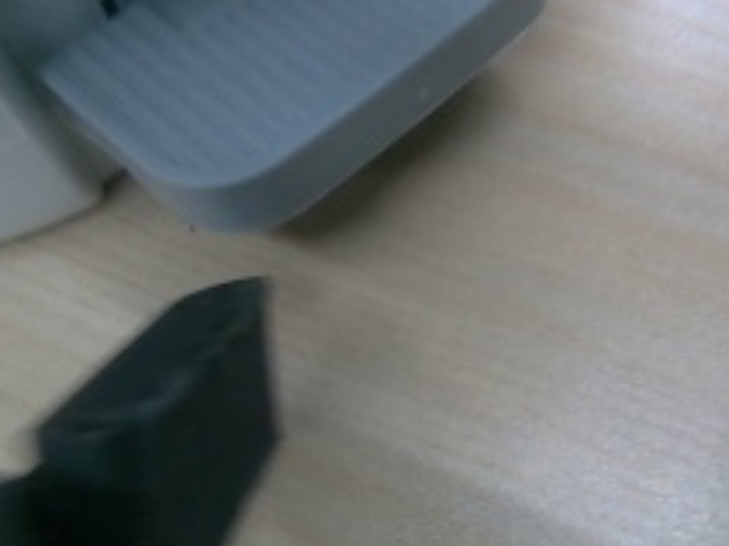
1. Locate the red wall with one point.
red wall not visible
2. grey ribbed foot pedal visible? (yes/no)
yes
